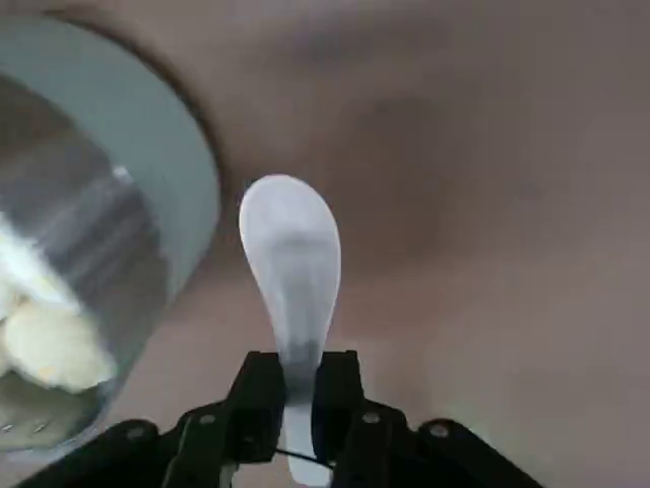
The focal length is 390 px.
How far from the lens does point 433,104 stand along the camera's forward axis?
12.53 inches

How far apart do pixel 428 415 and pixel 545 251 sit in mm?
290

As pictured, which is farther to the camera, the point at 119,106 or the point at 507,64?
the point at 507,64

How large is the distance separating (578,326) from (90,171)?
48.9 cm

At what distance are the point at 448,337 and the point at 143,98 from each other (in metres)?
0.390

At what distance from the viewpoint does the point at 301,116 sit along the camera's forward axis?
12.98 inches

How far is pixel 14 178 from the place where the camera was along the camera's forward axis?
0.163 m

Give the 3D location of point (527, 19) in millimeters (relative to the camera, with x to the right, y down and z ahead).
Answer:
(145, -166, 282)

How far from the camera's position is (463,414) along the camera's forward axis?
0.542 m

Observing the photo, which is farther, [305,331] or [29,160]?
[29,160]

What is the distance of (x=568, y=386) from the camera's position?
499mm

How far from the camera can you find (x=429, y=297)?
430 millimetres

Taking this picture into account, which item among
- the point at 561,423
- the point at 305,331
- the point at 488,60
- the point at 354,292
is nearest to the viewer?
the point at 305,331

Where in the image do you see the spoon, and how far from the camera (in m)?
(290, 265), 0.144 m

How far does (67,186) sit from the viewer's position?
180 mm

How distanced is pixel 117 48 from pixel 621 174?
0.419 m

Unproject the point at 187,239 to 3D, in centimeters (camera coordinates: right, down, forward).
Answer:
(-9.9, -0.6, 27.6)

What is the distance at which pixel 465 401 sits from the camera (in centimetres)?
52.6
